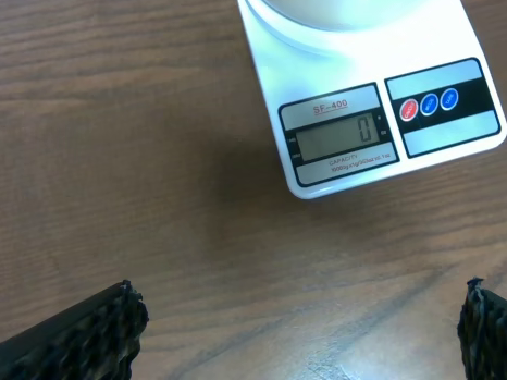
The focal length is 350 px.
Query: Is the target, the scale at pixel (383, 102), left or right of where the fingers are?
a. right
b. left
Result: a.
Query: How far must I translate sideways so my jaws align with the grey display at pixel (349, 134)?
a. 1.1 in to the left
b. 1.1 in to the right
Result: b.
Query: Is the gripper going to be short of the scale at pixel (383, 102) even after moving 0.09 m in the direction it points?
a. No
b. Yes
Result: b.
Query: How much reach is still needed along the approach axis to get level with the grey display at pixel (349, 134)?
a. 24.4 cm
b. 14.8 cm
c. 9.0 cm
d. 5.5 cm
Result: b.
